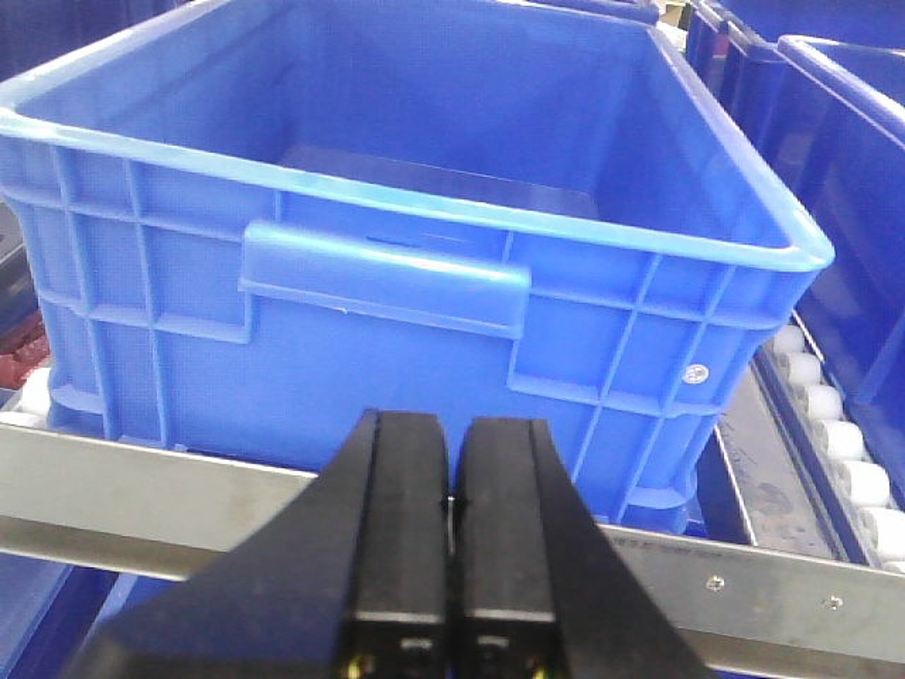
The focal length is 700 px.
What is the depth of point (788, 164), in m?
0.586
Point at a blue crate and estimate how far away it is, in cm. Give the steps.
Position in the image: (396, 227)
Opposite edges: (31, 267), (826, 267)
Span in pixels = 826 − 31 = 795 px
Real span ≈ 31.4 cm
Distance from the camera = focal length × real span ÷ span in pixels = 700 × 31.4 ÷ 795 = 27.6 cm
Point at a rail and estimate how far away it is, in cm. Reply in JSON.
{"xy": [792, 580], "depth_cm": 32.6}
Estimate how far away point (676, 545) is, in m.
0.323
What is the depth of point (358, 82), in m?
0.636
